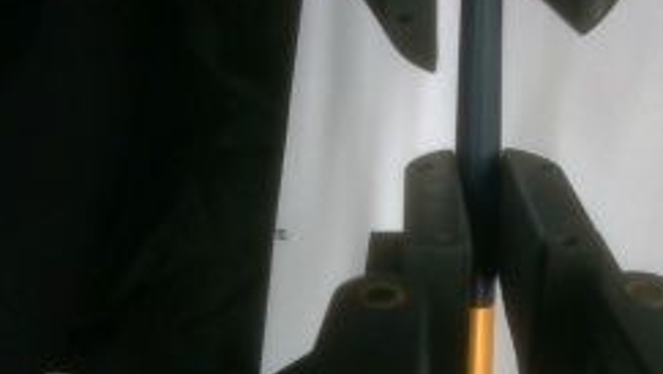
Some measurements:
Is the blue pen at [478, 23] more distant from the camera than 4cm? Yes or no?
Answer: yes
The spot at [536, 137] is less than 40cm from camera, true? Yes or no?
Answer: yes
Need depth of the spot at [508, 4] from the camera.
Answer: roughly 16.3cm
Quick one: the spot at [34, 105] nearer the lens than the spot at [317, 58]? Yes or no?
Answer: no
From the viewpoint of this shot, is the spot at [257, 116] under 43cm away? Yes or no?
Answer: yes
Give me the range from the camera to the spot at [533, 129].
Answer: roughly 16.7cm
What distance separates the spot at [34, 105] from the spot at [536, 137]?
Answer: roughly 15.1cm
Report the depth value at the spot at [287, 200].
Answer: roughly 17.0cm
